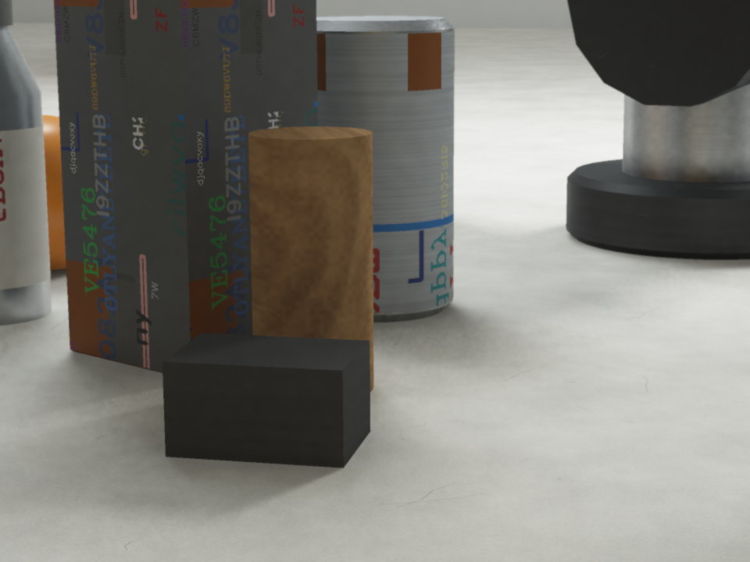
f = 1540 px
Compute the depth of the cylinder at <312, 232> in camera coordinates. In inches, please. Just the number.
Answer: 20
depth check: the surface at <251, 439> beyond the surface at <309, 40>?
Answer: No.
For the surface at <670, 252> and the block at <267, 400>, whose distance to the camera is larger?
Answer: surface at <670, 252>
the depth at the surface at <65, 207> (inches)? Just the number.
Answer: 23
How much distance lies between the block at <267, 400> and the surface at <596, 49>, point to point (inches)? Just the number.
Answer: 15
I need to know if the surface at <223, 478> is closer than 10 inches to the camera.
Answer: No.
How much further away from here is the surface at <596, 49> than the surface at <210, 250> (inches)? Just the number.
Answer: 9
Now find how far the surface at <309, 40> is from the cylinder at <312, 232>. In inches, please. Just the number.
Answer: 4
